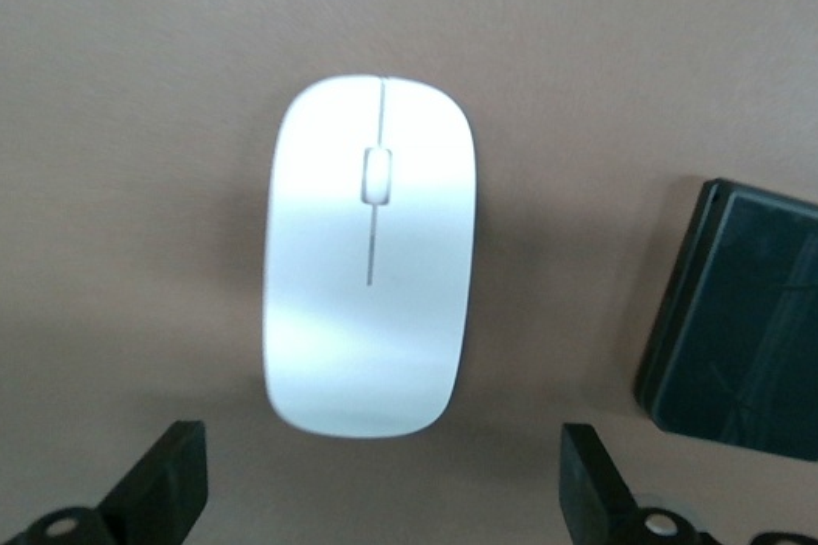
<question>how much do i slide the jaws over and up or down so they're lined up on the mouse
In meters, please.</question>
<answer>Left 0.004 metres and up 0.062 metres</answer>
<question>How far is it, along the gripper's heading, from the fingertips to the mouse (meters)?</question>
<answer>0.007 metres</answer>
